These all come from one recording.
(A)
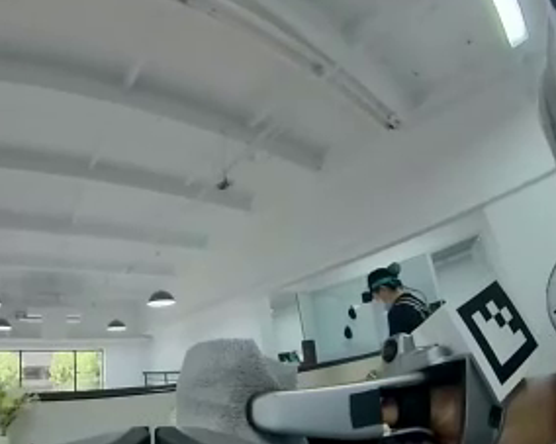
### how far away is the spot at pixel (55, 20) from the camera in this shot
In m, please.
approximately 1.69 metres

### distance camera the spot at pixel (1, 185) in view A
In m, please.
approximately 2.80 metres

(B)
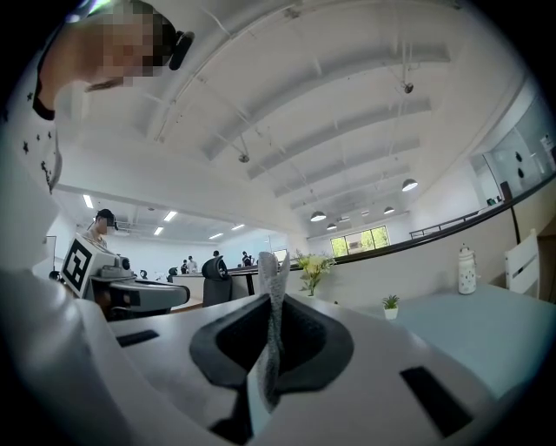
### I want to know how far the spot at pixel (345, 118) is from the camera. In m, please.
approximately 2.22 metres

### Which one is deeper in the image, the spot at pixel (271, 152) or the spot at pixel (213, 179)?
the spot at pixel (271, 152)

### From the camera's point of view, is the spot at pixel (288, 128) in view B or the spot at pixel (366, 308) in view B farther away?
the spot at pixel (288, 128) in view B

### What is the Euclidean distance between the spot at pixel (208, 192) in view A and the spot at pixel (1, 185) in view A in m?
approximately 3.06 metres

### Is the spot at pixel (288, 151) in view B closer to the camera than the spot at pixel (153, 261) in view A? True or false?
true

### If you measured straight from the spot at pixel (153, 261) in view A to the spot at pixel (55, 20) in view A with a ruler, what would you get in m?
approximately 4.92 metres

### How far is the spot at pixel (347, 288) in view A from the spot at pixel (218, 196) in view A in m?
approximately 2.76 metres

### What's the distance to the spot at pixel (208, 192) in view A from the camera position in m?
approximately 4.54 metres

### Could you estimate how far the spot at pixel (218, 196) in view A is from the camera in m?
approximately 4.70 metres

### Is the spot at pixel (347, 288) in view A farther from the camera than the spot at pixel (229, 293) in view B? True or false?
true

